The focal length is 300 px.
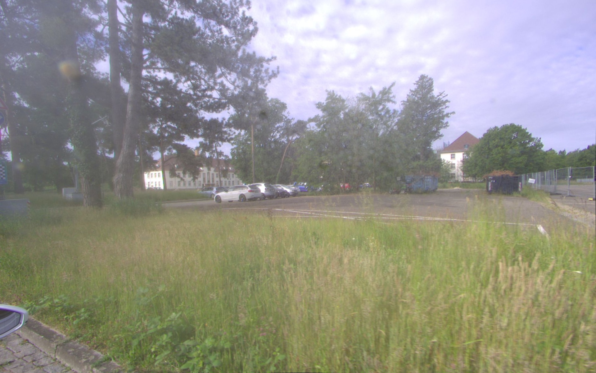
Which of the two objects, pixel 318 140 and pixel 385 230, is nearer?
pixel 385 230

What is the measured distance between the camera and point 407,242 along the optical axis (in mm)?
4365

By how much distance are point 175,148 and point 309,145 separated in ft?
66.7

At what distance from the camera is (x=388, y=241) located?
191 inches

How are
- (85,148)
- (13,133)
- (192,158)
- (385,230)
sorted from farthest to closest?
(192,158), (13,133), (85,148), (385,230)

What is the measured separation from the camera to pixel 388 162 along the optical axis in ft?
93.7

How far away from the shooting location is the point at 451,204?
1647 centimetres

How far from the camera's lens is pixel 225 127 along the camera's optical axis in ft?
58.9

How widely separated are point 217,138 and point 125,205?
8.58 m

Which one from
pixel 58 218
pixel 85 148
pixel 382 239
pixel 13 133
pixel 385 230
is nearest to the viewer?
pixel 382 239

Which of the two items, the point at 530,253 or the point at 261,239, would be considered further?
the point at 261,239

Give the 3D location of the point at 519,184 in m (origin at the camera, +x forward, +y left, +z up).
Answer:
(25.13, -18.22, 0.63)

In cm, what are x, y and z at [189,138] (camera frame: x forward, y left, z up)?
(1791, 642, 302)

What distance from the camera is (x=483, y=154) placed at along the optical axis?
67.7m

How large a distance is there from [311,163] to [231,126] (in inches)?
687

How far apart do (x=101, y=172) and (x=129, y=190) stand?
1.50 meters

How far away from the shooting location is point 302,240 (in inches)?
220

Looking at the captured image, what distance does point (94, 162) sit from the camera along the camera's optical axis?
1360 cm

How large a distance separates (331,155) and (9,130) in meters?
28.8

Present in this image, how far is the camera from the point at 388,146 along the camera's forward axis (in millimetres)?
27244

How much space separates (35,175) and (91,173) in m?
31.8

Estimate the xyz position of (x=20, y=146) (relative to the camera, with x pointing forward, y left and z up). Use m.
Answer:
(26.49, 24.18, 3.82)

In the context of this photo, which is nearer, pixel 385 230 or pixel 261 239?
pixel 261 239
